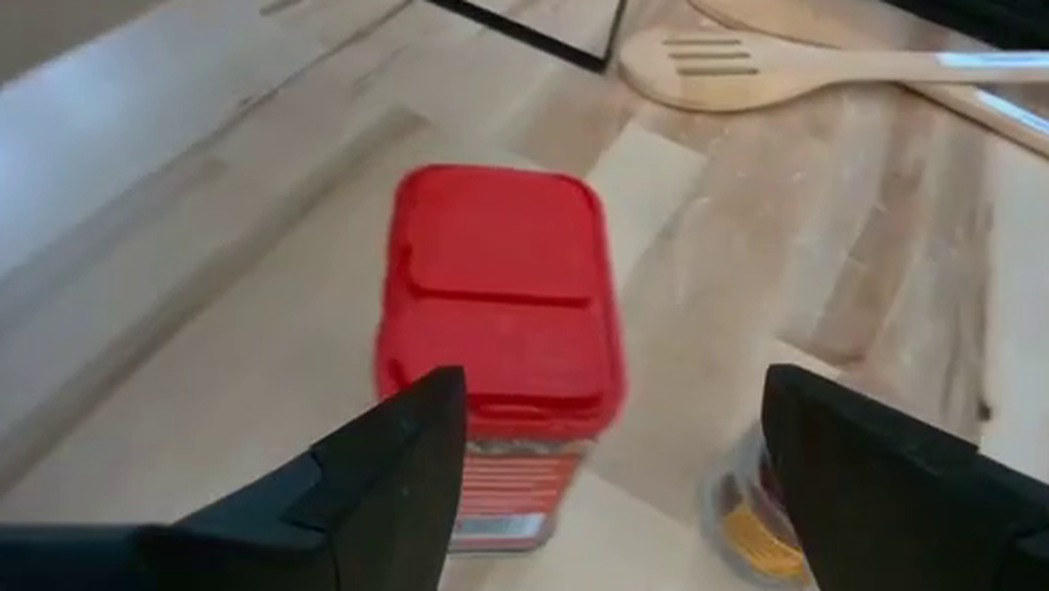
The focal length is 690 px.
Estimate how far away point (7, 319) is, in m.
0.207
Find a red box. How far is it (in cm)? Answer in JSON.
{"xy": [495, 351], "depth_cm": 13.3}
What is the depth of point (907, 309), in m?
0.273
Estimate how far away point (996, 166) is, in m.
0.347
